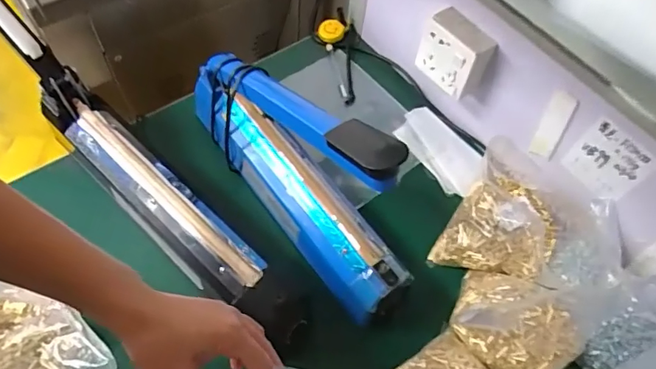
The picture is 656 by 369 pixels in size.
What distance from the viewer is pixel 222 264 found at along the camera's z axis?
1.702 feet

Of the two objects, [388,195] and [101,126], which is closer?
[101,126]

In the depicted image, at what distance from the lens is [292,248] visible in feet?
2.08

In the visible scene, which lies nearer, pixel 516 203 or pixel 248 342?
pixel 248 342

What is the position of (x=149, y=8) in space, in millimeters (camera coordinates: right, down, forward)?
(-304, -300, 814)

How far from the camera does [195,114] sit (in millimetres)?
728

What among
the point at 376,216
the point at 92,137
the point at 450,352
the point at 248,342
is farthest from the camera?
the point at 376,216

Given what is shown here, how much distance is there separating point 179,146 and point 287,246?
0.747 ft

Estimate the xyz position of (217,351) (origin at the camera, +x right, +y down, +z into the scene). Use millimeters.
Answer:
(-85, 128, 369)

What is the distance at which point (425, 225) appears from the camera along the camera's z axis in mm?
647

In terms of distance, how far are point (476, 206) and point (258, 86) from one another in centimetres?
30.9

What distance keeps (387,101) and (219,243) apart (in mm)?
360

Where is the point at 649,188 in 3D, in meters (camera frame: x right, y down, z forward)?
(0.357, 0.004, 0.531)

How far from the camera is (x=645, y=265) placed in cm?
57.3

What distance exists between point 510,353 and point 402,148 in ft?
0.94

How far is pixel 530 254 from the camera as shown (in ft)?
1.91

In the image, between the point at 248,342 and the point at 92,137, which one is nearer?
the point at 248,342

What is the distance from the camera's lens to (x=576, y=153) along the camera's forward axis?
58.6 cm

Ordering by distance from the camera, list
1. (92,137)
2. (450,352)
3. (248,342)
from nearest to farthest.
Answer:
(248,342)
(450,352)
(92,137)

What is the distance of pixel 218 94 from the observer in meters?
0.64

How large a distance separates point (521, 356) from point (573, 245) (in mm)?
161

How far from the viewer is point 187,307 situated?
0.38 m

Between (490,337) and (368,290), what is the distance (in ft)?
0.48
